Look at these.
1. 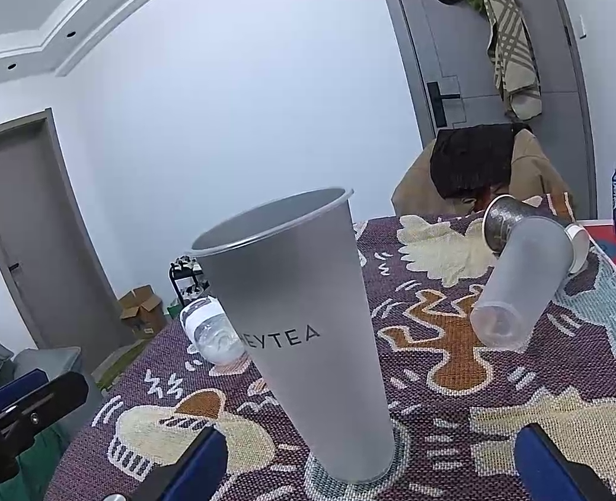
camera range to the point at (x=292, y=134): 1.94 meters.
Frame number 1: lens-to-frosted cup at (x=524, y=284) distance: 0.30 meters.
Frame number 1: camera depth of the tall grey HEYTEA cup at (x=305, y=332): 0.16 meters.
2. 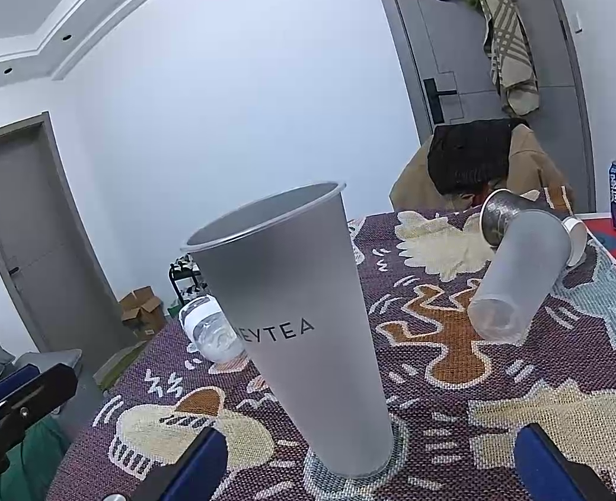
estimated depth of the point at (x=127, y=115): 2.19 meters.
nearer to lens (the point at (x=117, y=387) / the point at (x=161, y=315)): The point at (x=117, y=387).
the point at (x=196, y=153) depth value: 2.15 meters.
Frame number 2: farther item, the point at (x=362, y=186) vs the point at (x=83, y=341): The point at (x=83, y=341).
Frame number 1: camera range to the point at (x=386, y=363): 0.33 meters.
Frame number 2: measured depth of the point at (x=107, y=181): 2.44 meters.
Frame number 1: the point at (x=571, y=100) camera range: 1.37 meters.
